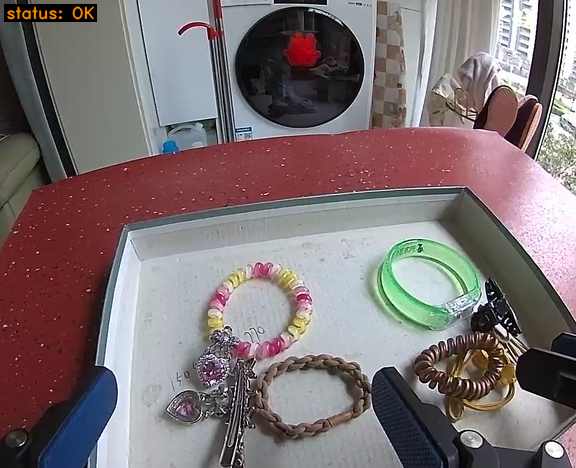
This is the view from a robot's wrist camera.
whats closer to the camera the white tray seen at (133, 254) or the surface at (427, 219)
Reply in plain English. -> Between the surface at (427, 219) and the white tray seen at (133, 254), the nearer to the camera turns out to be the white tray seen at (133, 254).
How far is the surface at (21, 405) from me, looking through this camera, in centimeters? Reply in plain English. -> The camera is separated from the surface at (21, 405) by 14.0cm.
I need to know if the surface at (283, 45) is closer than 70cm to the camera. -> Nope
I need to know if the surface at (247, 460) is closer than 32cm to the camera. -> Yep
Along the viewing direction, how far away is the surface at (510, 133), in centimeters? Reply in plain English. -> The surface at (510, 133) has a depth from the camera of 83.0cm.
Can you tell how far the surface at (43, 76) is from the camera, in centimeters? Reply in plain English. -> The estimated depth of the surface at (43, 76) from the camera is 68.1cm.
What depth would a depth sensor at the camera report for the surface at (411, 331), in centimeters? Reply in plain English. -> The scene depth at the surface at (411, 331) is 19.3cm.
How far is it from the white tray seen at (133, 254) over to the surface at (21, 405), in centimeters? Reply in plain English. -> The surface at (21, 405) lies at a distance from the white tray seen at (133, 254) of about 13.8cm.
